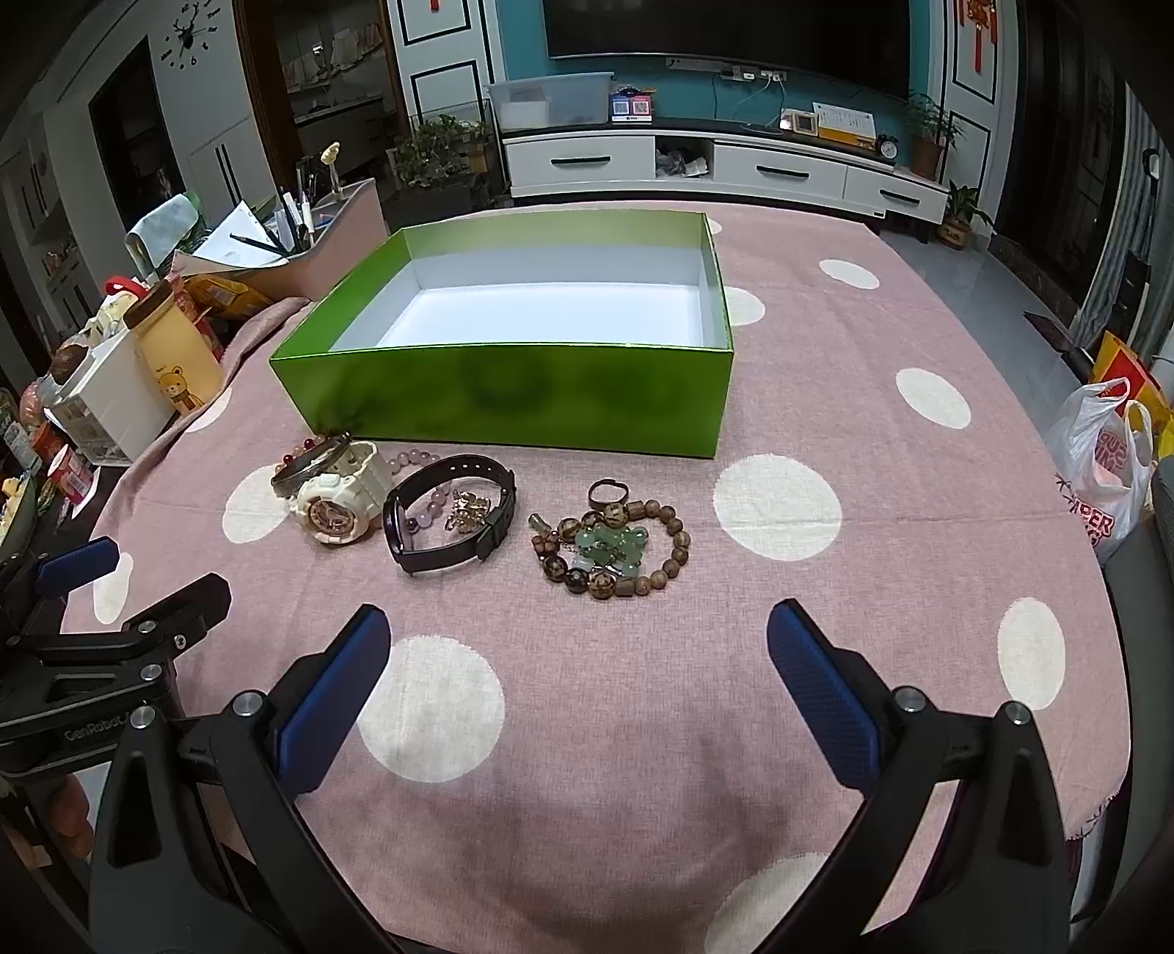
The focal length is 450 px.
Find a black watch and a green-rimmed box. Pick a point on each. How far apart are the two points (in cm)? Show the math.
Black watch: pixel (483, 541), depth ~ 20.7 cm
Green-rimmed box: pixel (564, 326), depth ~ 33.6 cm
Difference in the image plane ~ 15.0 cm
Depth difference = 33.6 - 20.7 = 12.9 cm
Straight-line distance = sqrt(difference in the image plane**2 + depth difference**2) = sqrt(15.0**2 + 12.9**2) = 19.8 cm
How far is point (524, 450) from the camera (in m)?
0.260
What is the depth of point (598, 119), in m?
1.362
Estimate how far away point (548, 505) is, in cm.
23.5
